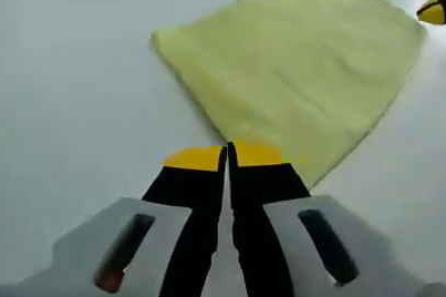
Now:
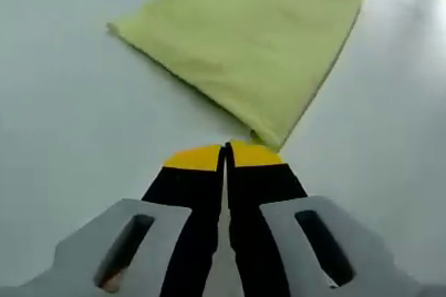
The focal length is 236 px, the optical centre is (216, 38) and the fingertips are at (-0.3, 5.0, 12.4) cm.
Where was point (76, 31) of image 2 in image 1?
[119, 35]
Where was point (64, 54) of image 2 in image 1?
[100, 58]
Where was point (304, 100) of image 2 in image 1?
[340, 153]
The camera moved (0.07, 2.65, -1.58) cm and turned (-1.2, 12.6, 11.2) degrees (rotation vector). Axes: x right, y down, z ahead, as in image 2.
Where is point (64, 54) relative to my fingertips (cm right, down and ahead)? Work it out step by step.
In image 1: (100, 58)
Lens distortion: large, but it has little effect on this depth
Corrected for the turn = (100, 58) rotated by (1.2, -12.6, -11.2) degrees = (34, 87)
Disparity in y = 87 - 54 = 33 px
Pixels from centre = 87 - 38 = 49 px
Depth = (focal length * move down - pixels from centre * move ahead) / disparity = (236 * 2.65 - 49 * (-1.58)) / 33 = (625.4 - (-77.42)) / 33 = 702.82 / 33 = 21.3 cm
Right of the camera ~ -16.1 cm
Down from the camera ~ 1.7 cm
Offset = (right, down, depth) - fingertips = (-16.1, 1.7, 21.3) - (-0.3, 5.0, 12.4) = (-15.8, -3.3, 8.9) cm
Would closing now pinch that exact spot? no
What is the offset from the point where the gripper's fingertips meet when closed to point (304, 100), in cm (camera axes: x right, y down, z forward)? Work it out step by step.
In image 1: (340, 153)
Lens distortion: too large to triangulate
Depth by eye ~ 17.5 cm
Right of the camera ~ 7.1 cm
Down from the camera ~ 5.0 cm
Offset = (right, down, depth) - fingertips = (7.1, 5.0, 17.5) - (-0.3, 5.0, 12.4) = (7.4, 0.0, 5.1) cm
Would closing now pinch that exact spot? no
